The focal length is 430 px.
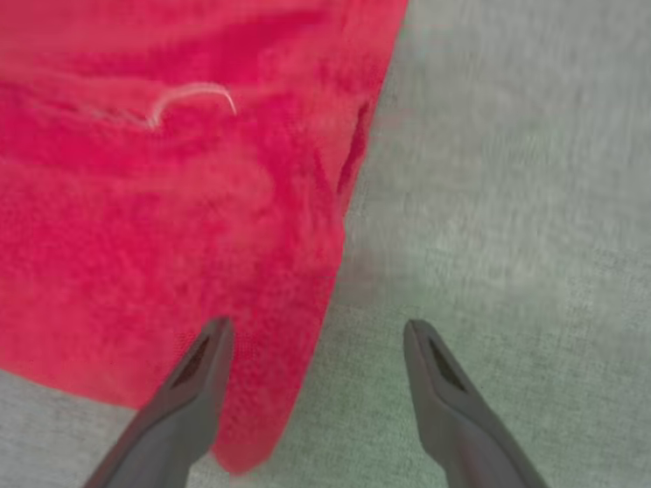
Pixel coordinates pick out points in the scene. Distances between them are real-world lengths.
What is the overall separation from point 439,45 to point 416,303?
81 mm

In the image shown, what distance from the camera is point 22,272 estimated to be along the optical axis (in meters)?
0.12

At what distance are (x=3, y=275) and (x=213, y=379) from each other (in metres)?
0.08

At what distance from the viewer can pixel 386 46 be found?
0.13 metres

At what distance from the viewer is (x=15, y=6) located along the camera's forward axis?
0.12 m

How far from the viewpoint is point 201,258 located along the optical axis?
119 mm

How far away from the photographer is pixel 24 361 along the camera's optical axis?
11.8cm

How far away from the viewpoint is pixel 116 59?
0.12 meters

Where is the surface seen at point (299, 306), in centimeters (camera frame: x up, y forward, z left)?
(-1.8, 12.1, 0.7)

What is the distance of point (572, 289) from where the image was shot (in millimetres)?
132

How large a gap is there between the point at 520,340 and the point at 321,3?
116 millimetres

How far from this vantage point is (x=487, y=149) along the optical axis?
13.5 cm

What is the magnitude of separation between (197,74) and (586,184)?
0.12 metres

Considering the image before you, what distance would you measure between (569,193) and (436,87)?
5.3 cm

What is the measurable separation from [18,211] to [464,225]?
130mm

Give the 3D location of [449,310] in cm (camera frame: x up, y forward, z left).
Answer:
(-2.0, 13.0, -3.7)

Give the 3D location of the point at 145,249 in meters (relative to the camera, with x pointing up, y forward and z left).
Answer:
(-0.002, 0.119, 0.050)

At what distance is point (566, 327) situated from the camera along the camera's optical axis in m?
0.13
